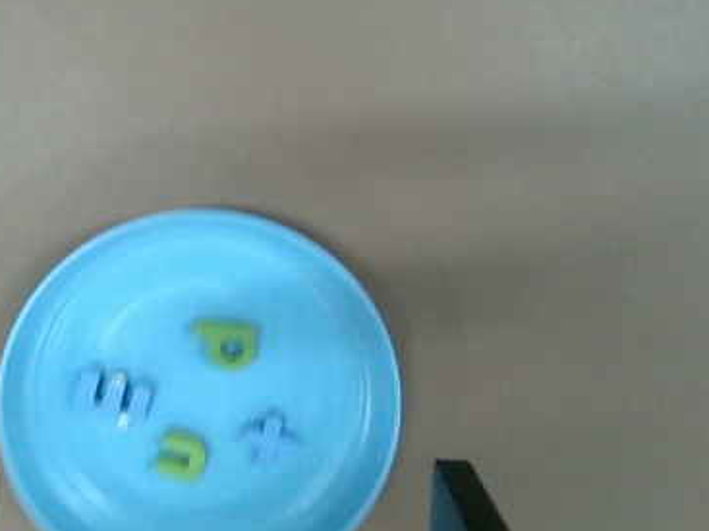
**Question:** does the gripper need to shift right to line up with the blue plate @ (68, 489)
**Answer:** No

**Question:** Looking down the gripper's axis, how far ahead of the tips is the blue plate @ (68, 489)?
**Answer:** Roughly 0.219 meters.

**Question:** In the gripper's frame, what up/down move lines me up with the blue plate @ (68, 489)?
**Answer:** 0.099 meters down.

